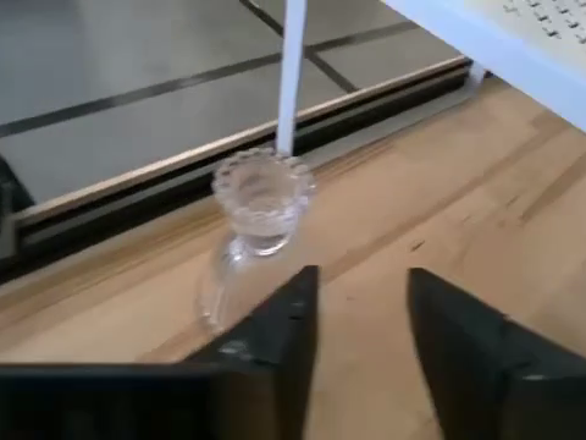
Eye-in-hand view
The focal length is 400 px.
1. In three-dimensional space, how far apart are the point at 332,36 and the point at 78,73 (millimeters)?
1171 mm
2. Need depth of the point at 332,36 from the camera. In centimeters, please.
201.0 cm
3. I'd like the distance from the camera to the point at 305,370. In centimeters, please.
8.0 cm
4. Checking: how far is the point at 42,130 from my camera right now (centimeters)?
147.5 cm
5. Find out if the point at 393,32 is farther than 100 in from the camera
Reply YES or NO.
NO
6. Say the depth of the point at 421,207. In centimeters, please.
28.4 cm
